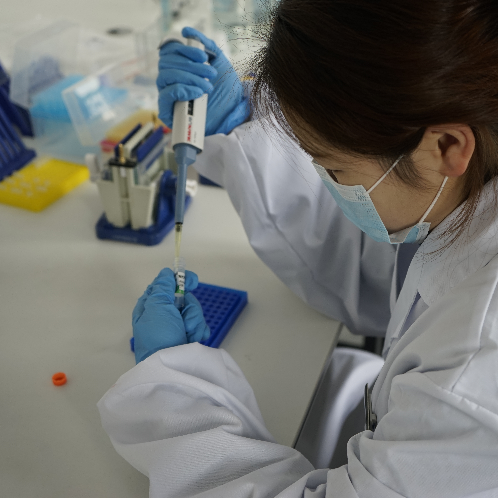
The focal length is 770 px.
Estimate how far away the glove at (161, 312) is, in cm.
76.5
